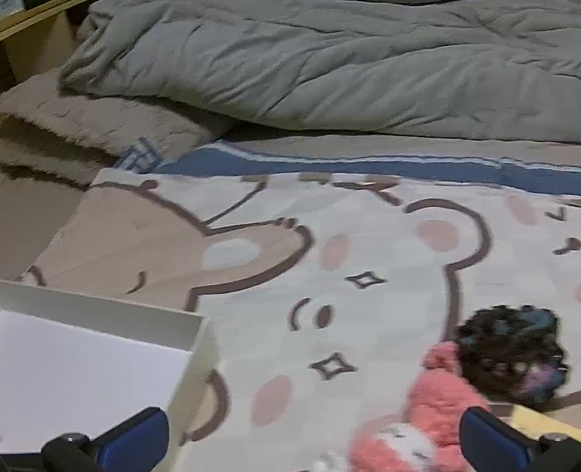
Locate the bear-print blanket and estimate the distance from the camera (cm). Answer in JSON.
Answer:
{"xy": [369, 242], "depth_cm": 44.5}

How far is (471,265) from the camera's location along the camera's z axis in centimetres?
40.0

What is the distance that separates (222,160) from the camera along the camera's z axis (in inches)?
23.98

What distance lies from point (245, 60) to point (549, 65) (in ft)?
1.545

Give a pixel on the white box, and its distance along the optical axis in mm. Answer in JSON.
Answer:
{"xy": [54, 352], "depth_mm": 403}

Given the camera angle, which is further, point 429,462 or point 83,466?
point 429,462

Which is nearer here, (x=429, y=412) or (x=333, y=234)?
(x=429, y=412)

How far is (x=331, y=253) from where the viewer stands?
1.462ft

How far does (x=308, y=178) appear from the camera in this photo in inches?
21.18

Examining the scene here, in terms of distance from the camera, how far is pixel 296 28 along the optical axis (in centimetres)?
72.8

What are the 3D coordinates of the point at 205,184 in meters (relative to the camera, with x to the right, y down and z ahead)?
(-0.109, -0.067, 0.574)

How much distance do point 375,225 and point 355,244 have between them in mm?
32

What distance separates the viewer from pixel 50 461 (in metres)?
0.073

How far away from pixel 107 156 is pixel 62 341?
0.375 m

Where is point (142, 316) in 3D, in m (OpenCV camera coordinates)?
(-0.130, 0.067, 0.378)

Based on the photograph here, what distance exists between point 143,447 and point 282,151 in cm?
61.3

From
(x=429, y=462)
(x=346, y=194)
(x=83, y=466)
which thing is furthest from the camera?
(x=346, y=194)

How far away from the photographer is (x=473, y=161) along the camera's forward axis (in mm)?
554

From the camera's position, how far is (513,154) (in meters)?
0.571

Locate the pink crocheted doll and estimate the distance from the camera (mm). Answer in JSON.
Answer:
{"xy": [406, 443], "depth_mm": 234}
